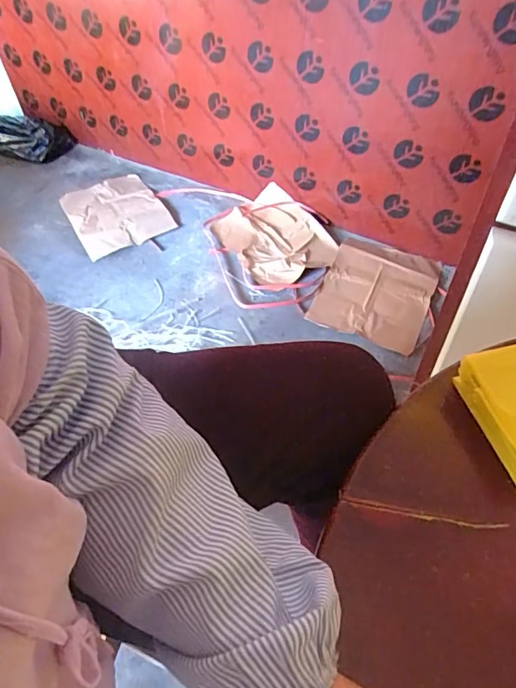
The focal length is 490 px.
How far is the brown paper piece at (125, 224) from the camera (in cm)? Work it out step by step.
Edge pixels: (73, 230), (160, 199)
Physical size ~ 28.0 cm
Size in the image = sqrt((160 - 73)**2 + (230 - 199)**2) = 92 px
Depth = focal length * physical size / size in the image = 490 * 28.0 / 92 = 149.1 cm
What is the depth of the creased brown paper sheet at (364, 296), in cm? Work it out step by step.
Edge pixels: (325, 274), (429, 311)
Physical size ~ 28.4 cm
Size in the image = sqrt((429 - 325)**2 + (311 - 274)**2) = 110 px
Depth = focal length * physical size / size in the image = 490 * 28.4 / 110 = 126.5 cm
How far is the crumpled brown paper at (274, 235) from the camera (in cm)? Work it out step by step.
Edge pixels: (265, 187), (330, 266)
Physical size ~ 29.0 cm
Size in the image = sqrt((330 - 265)**2 + (266 - 187)**2) = 102 px
Depth = focal length * physical size / size in the image = 490 * 29.0 / 102 = 139.3 cm
